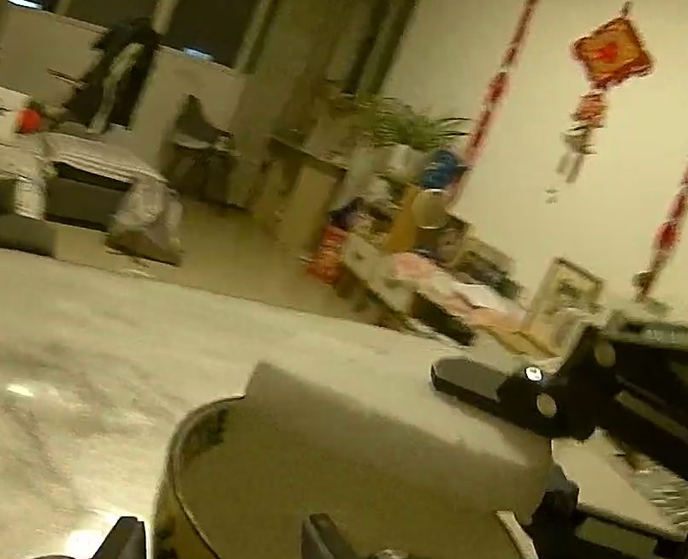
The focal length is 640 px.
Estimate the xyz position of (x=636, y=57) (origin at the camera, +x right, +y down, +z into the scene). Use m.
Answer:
(1.545, -1.175, 2.951)

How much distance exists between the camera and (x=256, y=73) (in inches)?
205.38

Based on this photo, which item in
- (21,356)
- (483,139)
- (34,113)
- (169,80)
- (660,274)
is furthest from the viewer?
(169,80)

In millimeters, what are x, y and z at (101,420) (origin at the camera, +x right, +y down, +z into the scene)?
(-115, 66, 286)

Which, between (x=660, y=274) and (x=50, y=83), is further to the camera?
(x=50, y=83)

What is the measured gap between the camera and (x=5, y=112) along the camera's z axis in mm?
2858

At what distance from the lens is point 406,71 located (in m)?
4.61

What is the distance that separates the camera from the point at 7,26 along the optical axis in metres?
4.16

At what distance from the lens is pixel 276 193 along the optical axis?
17.337 feet

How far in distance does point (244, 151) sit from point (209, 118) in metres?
0.42

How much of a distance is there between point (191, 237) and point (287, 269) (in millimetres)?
686

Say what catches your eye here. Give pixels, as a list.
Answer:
- bowl (253,481)

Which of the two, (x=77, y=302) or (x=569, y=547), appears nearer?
(x=569, y=547)

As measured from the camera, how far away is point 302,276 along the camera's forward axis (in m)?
4.29

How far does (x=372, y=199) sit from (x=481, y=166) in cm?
75.0

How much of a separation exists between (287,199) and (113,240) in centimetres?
209.0

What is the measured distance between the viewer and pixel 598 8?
319.5 cm

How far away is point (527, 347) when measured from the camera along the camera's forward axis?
2828mm
